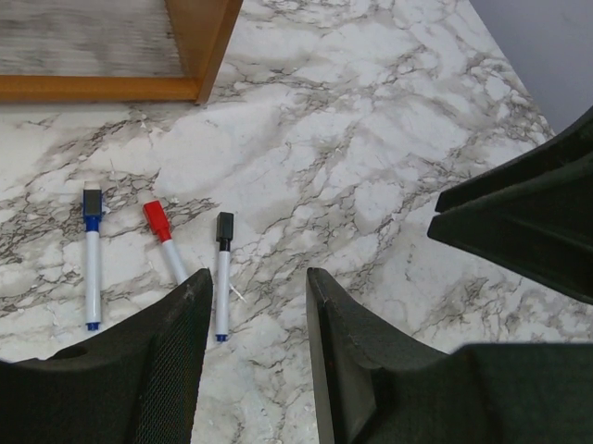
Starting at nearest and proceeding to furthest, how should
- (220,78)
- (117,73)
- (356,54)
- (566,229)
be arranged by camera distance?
(566,229)
(117,73)
(220,78)
(356,54)

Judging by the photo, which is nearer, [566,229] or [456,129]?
[566,229]

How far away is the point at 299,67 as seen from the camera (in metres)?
0.45

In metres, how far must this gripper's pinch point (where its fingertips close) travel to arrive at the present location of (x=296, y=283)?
0.21

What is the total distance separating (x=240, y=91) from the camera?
406mm

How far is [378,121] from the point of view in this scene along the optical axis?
472 millimetres

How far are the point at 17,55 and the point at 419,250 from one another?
0.41 meters

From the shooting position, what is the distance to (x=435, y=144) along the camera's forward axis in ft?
1.64

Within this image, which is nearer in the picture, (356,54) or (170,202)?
(170,202)

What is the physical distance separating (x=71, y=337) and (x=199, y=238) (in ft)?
0.39

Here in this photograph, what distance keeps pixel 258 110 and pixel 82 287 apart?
234 mm

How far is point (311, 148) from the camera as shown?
415 mm

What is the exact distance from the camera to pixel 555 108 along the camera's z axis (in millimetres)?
653

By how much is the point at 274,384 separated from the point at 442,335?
18.1 centimetres

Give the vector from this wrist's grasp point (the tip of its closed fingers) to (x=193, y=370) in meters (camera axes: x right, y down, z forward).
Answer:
(-0.014, 0.020, -0.040)

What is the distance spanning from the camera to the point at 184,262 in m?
0.32

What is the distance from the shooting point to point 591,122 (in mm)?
222

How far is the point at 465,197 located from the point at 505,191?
5.4 centimetres

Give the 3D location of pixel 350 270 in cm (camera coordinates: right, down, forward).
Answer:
(5.0, 4.6, 38.0)

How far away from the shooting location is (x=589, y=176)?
18.0cm

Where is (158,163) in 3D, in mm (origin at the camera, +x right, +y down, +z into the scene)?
(-118, -50, 339)

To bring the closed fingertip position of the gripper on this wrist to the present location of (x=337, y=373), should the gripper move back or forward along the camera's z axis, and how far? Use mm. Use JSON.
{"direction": "back", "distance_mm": 71}

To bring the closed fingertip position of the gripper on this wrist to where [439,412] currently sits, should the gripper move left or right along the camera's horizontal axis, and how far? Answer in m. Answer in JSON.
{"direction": "right", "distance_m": 0.028}

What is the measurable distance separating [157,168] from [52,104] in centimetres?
9.8

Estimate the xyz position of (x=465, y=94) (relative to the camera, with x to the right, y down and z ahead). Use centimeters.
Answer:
(23.4, -17.7, 56.7)

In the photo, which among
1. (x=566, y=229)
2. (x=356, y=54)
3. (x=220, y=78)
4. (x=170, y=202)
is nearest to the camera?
(x=566, y=229)

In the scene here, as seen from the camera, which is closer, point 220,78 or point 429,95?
point 220,78
